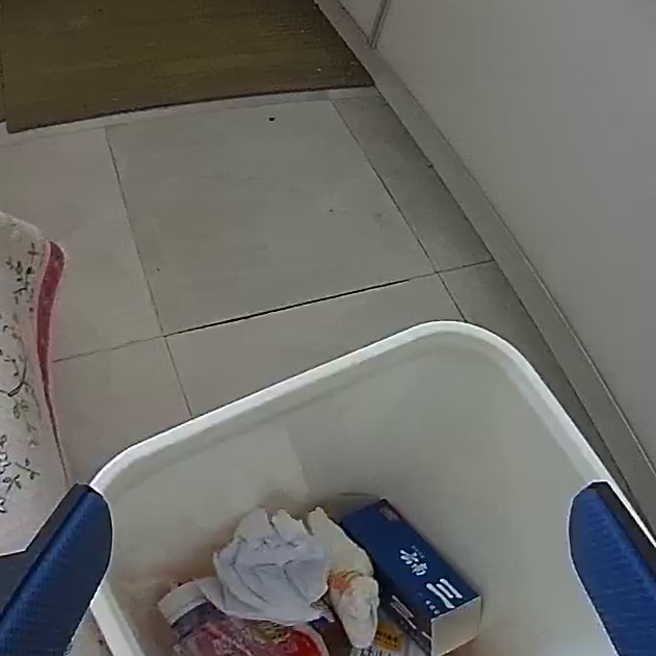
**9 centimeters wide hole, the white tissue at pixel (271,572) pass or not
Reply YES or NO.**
YES

